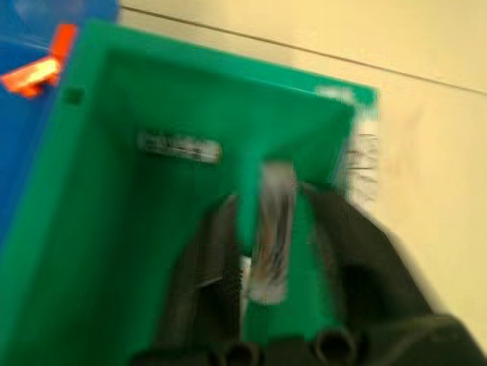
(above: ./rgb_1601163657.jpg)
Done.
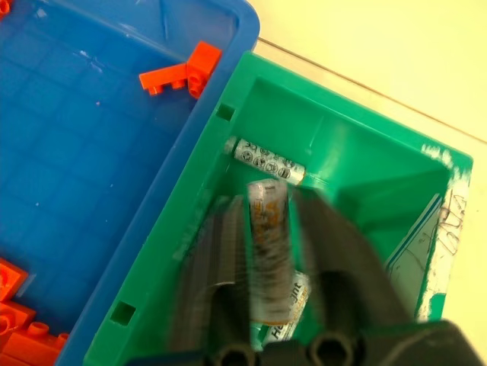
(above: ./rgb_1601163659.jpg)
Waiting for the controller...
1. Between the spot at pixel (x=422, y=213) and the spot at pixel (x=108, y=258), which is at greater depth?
I'd go with the spot at pixel (x=108, y=258).
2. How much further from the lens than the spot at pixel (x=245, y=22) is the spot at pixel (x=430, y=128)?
Estimated 9.2 cm.
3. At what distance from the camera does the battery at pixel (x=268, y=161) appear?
I'd estimate 19.0 cm.
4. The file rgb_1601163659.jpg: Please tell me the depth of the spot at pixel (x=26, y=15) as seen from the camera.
It's about 19.8 cm away.
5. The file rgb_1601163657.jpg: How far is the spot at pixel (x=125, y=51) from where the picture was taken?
Maybe 11.5 cm.
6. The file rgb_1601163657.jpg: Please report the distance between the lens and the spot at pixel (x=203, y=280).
It's 6.5 cm away.
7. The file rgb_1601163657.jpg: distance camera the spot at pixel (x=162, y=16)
21.5 cm.
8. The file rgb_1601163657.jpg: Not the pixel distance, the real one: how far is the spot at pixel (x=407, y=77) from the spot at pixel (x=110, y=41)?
I'd say 25.0 cm.
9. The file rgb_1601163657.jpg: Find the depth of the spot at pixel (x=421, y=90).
Maybe 26.3 cm.
